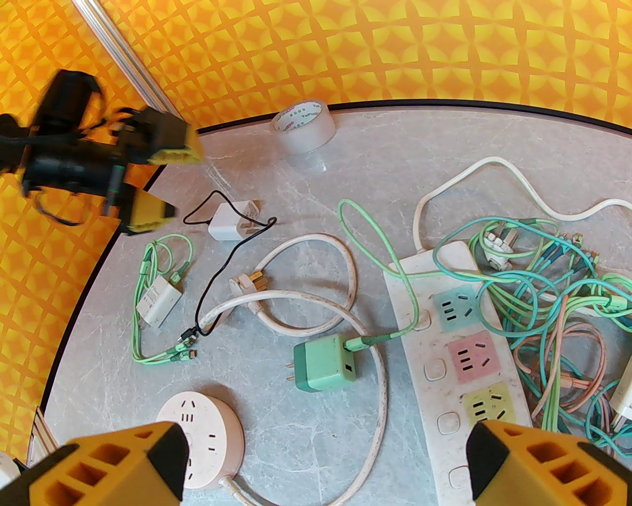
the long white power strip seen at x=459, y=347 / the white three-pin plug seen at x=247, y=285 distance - 22cm
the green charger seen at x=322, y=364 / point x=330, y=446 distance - 7cm
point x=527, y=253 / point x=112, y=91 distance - 80cm
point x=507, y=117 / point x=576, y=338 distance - 32cm
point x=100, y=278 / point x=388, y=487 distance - 58cm
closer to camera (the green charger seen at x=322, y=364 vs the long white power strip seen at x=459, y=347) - the long white power strip
